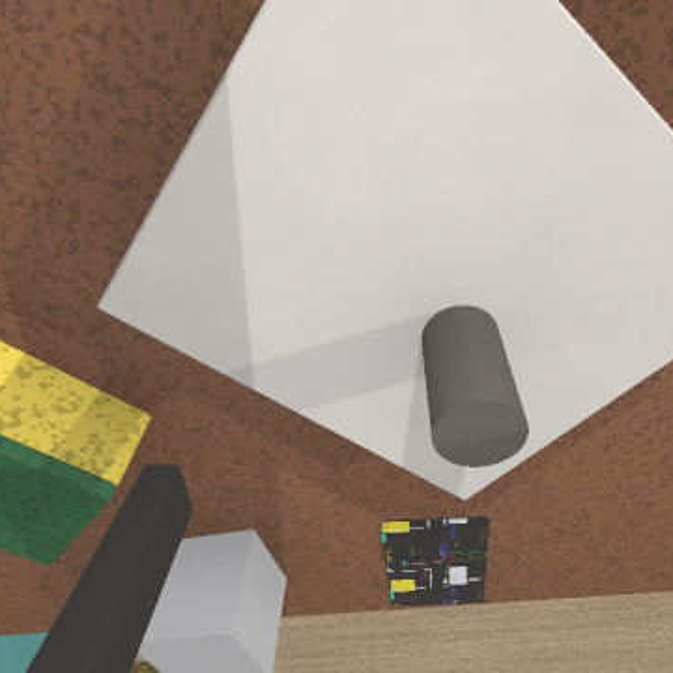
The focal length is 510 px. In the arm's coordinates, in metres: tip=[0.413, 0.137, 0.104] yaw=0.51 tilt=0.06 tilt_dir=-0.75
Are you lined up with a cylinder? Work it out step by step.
Cylinder: pixel (472, 389)
Where the gripper would land: (443, 308)
Error right in the picture: about 0.003 m
Error up in the picture: about 0.001 m
Picture right, in the arm's axes = (cos(yaw), sin(yaw)) = (cos(0.51), sin(0.51)) = (0.873, 0.488)
Picture up, in the arm's axes = (-sin(yaw), cos(yaw)) = (-0.488, 0.873)
Move = error right * picture right + error up * picture up = 0.003 * (0.873, 0.488) + 0.001 * (-0.488, 0.873) = (0.002, 0.002) m
New position = tip + move = (0.413, 0.137) + (0.002, 0.002) = (0.415, 0.139) m
Distance to move = sqrt(0.002^2 + 0.002^2) = 0.003 m
Lined up (within 0.02 m)? 0.003 < 0.02, so yes
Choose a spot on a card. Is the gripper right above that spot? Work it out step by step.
Card: pixel (436, 559)
Where the gripper would land: (443, 308)
Error right in the picture: about 0.013 m
Error up in the picture: about -0.182 m
Picture right, in the arm's axes = (cos(yaw), sin(yaw)) = (cos(0.51), sin(0.51)) = (0.873, 0.488)
Picture up, in the arm's axes = (-sin(yaw), cos(yaw)) = (-0.488, 0.873)
Move = error right * picture right + error up * picture up = 0.013 * (0.873, 0.488) + (-0.182) * (-0.488, 0.873) = (0.100, -0.153) m
New position = tip + move = (0.413, 0.137) + (0.100, -0.153) = (0.513, -0.016) m
Distance to move = sqrt(0.100^2 + (-0.153)^2) = 0.183 m
Lined up (within 0.02 m)? 0.183 >= 0.02, so no
